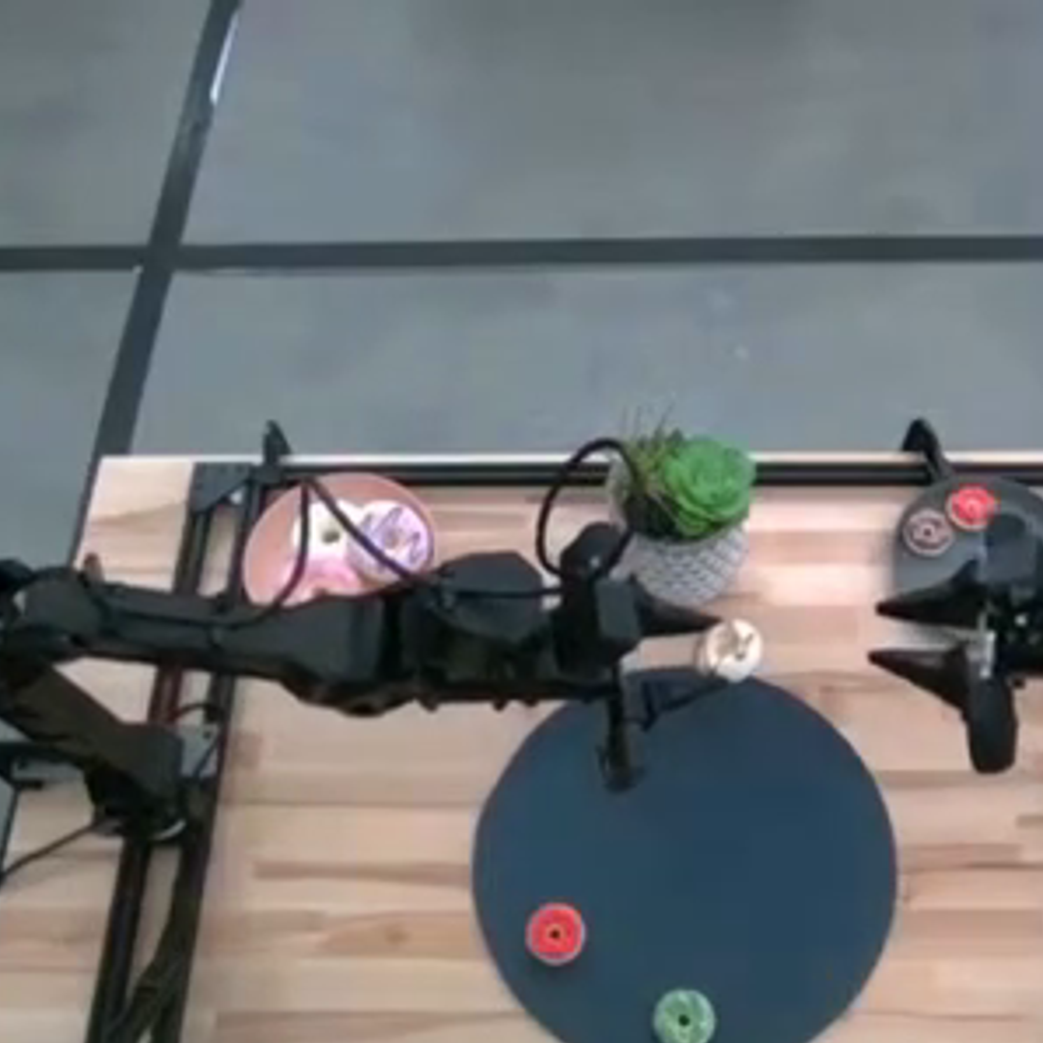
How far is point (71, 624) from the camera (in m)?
0.66
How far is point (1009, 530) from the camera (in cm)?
79.2
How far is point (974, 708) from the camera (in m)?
0.71
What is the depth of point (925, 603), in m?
0.80
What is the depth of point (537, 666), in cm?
74.1
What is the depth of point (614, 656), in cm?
72.2
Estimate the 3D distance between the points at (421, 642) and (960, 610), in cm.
38.3
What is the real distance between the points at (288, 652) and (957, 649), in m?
0.44
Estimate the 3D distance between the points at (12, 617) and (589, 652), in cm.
37.4
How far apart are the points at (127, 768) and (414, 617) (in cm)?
32.6
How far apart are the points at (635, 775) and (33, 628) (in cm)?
37.5
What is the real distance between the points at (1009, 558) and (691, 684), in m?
0.23
